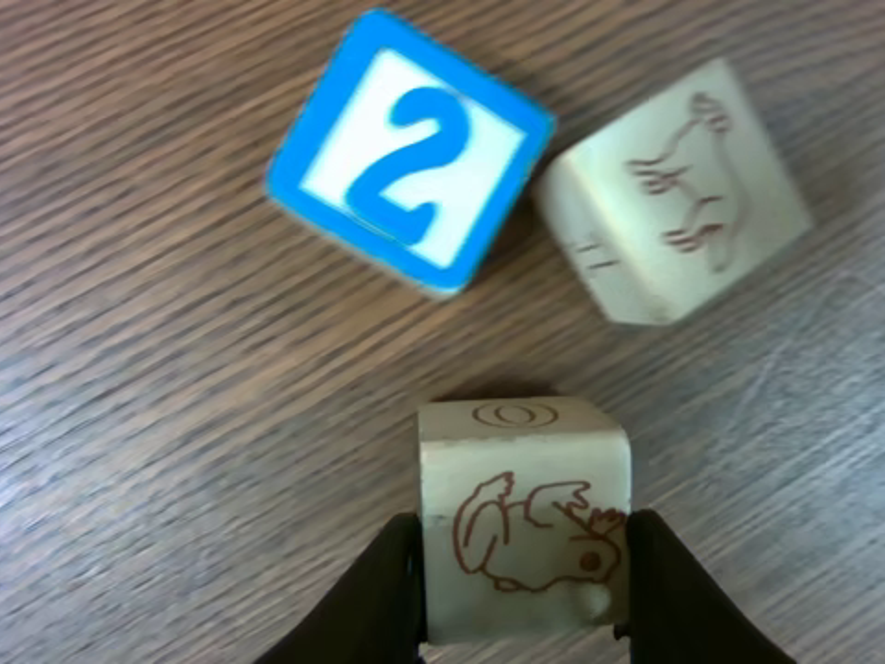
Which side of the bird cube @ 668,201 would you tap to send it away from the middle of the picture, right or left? Left
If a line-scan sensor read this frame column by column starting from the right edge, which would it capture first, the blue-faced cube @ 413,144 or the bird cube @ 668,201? The bird cube
